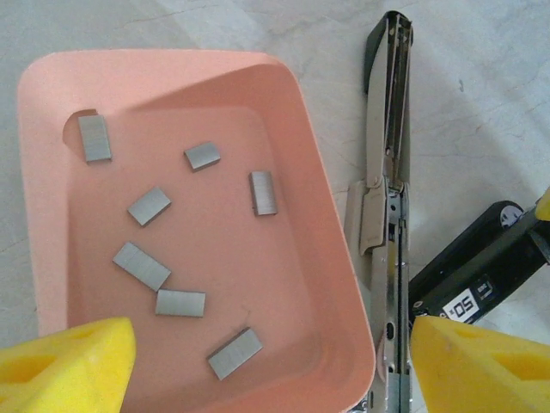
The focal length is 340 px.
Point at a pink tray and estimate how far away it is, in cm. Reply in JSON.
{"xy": [273, 274], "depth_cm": 19.6}
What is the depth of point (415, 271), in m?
0.229
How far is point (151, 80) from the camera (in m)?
0.176
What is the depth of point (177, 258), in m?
0.182
